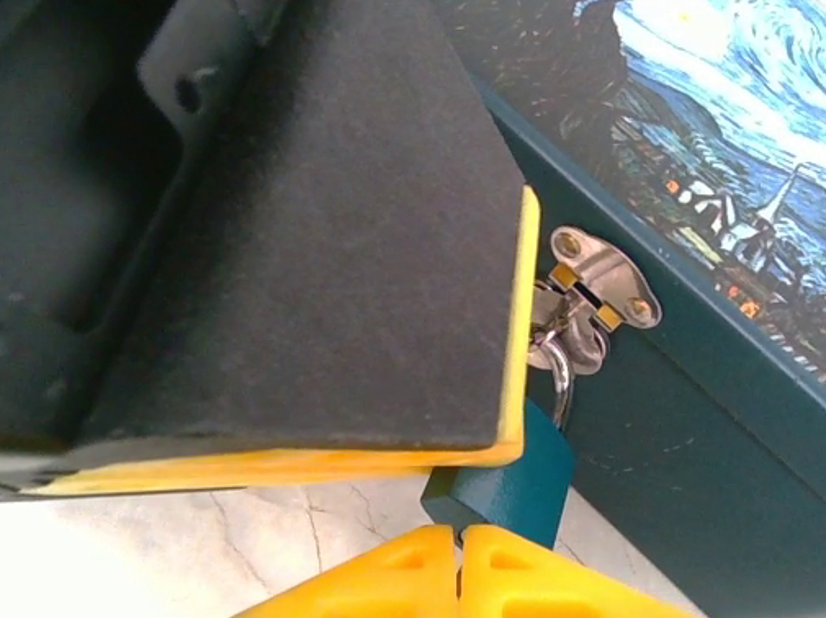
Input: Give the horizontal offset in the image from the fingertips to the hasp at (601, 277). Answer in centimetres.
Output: Right 2.3 centimetres
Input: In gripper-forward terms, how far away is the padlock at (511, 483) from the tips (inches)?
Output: 0.4 inches
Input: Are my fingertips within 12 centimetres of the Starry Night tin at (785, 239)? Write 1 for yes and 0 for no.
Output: 1
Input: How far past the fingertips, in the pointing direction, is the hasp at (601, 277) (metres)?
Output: 0.029 metres
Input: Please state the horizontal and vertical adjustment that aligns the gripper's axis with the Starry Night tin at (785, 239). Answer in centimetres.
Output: Right 5.6 centimetres, up 3.7 centimetres
